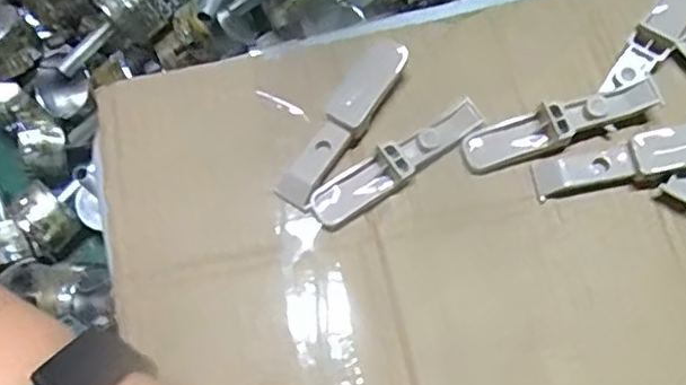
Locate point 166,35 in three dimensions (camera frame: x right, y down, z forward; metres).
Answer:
(-0.157, -0.139, 0.597)

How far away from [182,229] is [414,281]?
0.400 feet

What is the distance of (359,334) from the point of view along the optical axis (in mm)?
328

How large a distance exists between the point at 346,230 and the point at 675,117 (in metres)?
0.175

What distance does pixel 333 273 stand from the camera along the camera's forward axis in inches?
13.29

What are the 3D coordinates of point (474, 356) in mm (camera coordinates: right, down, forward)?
(63, 78, 321)

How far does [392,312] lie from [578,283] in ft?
0.300

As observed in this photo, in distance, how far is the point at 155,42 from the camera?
59.7 centimetres

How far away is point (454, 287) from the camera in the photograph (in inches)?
13.14

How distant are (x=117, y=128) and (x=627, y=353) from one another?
0.935 ft

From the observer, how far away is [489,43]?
38.0 centimetres

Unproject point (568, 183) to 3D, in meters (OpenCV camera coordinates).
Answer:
(0.111, -0.004, 0.334)

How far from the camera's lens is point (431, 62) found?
1.228 ft

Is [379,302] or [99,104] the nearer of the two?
[379,302]

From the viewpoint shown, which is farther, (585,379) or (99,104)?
(99,104)

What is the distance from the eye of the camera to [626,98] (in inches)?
13.49

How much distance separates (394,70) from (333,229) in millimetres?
90

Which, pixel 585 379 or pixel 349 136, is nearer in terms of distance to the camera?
pixel 585 379

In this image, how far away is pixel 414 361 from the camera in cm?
32.2

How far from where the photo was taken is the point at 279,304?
1.093 feet

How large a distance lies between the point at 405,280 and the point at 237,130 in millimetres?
118
